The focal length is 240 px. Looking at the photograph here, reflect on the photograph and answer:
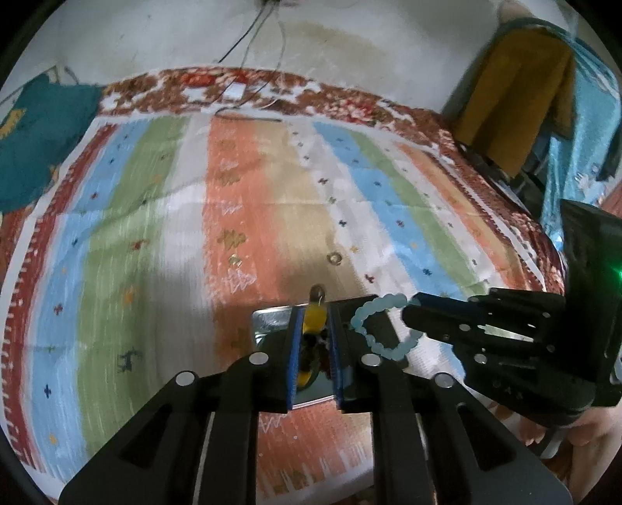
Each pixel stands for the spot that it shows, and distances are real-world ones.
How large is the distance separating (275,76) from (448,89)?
102.0cm

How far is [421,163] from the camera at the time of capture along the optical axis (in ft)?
2.56

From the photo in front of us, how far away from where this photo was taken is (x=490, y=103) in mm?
813

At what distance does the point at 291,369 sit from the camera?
0.07 meters

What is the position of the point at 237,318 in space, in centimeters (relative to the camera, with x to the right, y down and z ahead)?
(-8.9, 7.1, 25.8)

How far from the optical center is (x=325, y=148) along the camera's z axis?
1.939ft

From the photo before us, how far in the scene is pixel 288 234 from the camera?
0.37 meters

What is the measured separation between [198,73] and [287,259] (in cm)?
89.6

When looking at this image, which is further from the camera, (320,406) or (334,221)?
(334,221)

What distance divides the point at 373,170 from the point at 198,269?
0.49 meters

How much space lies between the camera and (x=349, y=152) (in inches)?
24.48

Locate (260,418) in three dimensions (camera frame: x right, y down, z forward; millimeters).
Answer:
(-55, 163, 196)

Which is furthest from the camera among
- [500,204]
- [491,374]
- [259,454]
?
[500,204]

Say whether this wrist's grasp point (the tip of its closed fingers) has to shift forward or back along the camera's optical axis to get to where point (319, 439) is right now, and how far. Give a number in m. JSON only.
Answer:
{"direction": "forward", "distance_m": 0.061}

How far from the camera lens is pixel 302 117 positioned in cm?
69.4

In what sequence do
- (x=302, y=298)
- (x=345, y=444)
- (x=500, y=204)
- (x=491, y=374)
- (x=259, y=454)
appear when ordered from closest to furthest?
1. (x=491, y=374)
2. (x=259, y=454)
3. (x=345, y=444)
4. (x=302, y=298)
5. (x=500, y=204)

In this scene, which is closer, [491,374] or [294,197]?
[491,374]

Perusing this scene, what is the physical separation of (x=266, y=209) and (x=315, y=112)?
1.909 ft

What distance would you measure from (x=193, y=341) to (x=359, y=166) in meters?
0.54

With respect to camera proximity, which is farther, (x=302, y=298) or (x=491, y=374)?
(x=302, y=298)

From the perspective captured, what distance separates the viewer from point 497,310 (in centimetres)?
13.4

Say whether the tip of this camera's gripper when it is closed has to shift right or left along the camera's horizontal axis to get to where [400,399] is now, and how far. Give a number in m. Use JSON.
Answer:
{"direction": "right", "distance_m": 0.025}

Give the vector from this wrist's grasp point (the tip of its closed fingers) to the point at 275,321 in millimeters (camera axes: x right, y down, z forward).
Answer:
(-36, 25, 83)

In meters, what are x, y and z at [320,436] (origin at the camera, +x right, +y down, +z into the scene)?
(0.005, 0.185, 0.194)

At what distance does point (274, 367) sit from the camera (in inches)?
2.90

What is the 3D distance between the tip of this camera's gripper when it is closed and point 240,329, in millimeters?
156

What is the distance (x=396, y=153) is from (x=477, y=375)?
2.657ft
